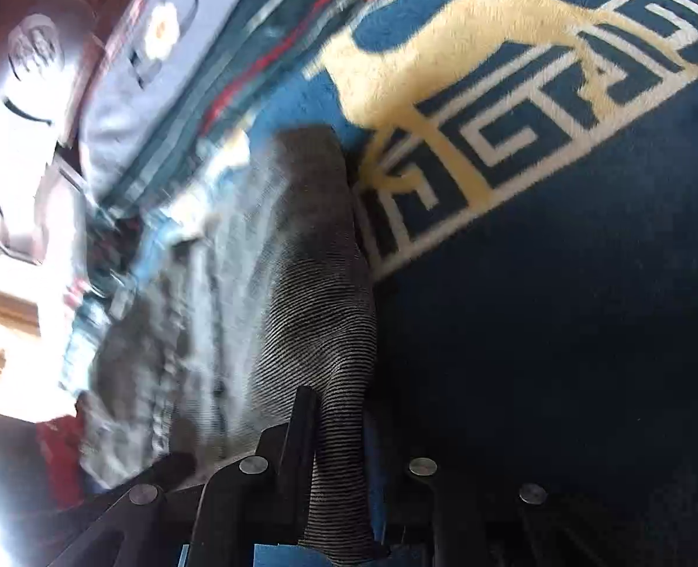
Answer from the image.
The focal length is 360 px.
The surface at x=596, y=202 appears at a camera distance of 9 centimeters.
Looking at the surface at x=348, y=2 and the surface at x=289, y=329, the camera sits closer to the surface at x=289, y=329.
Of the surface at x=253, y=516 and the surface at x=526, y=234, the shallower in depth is the surface at x=253, y=516.
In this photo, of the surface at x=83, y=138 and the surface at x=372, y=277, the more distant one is the surface at x=83, y=138.
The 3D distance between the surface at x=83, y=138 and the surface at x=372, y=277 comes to 65 centimeters.
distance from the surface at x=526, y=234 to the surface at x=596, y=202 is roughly 3 centimeters
